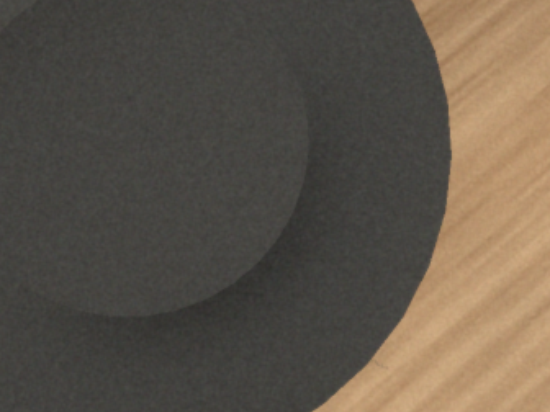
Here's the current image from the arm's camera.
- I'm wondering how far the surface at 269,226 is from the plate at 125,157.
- 2.1 inches.
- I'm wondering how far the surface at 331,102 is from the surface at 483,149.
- 2.2 inches.
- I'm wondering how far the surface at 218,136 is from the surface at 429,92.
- 2.8 inches.
